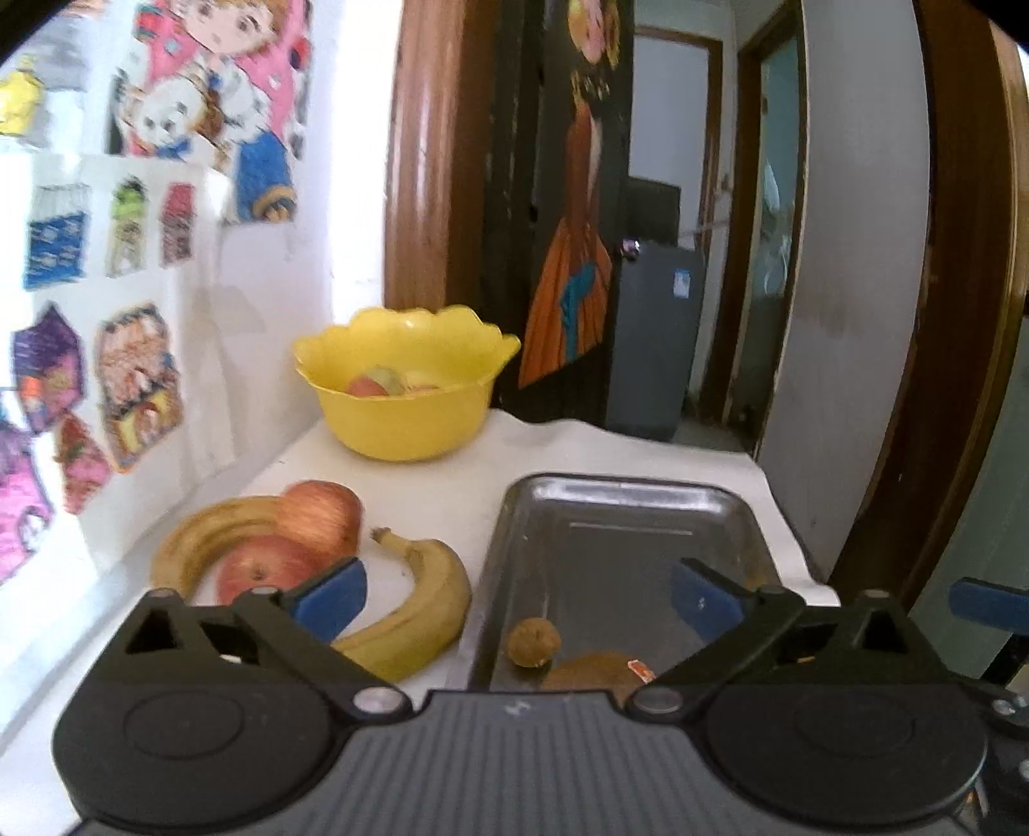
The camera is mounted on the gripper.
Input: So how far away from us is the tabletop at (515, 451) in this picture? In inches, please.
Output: 19.2
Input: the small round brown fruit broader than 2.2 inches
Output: no
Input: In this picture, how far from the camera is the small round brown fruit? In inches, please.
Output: 9.5
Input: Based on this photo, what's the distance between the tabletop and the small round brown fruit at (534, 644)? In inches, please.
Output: 10.5
